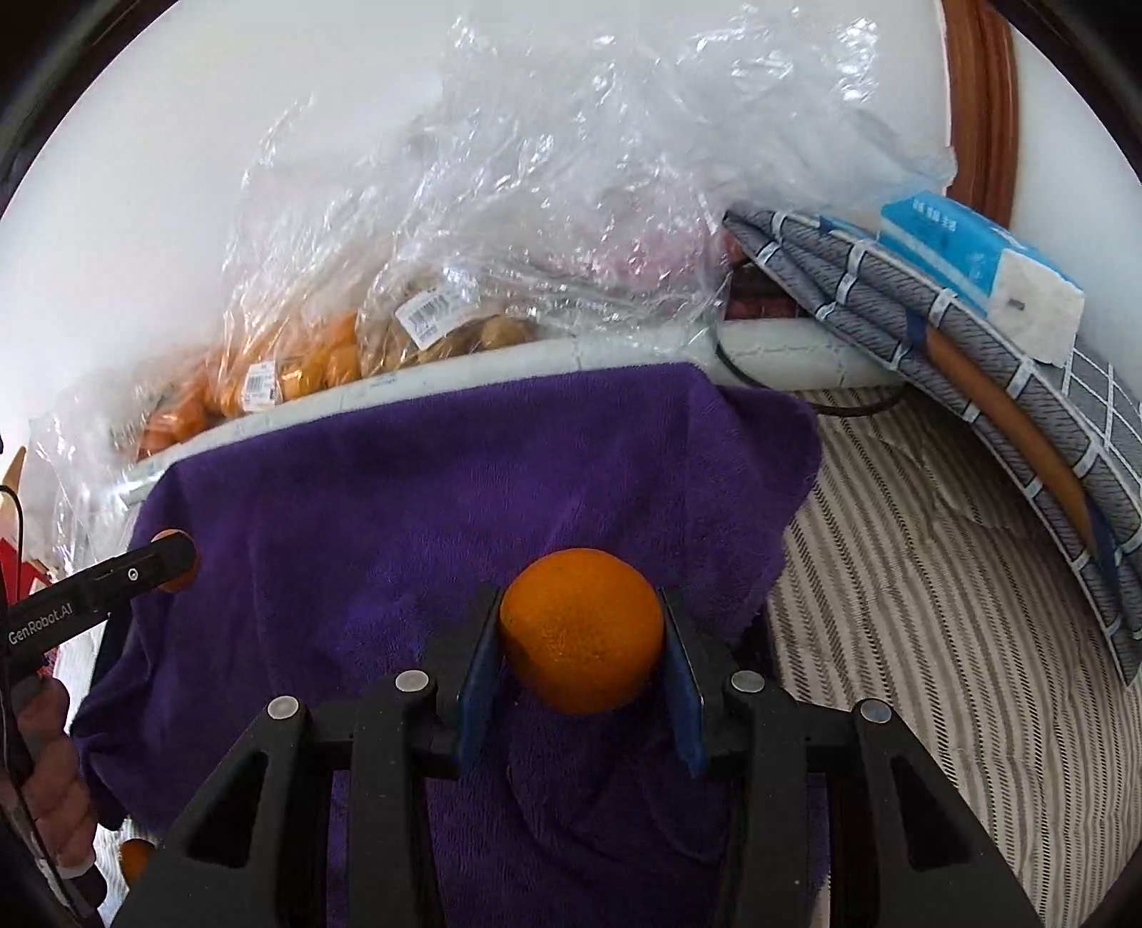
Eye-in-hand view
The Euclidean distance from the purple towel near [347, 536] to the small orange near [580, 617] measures 5.1 in.
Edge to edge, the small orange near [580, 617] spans 1.5 in.
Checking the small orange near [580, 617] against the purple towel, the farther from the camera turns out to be the purple towel.
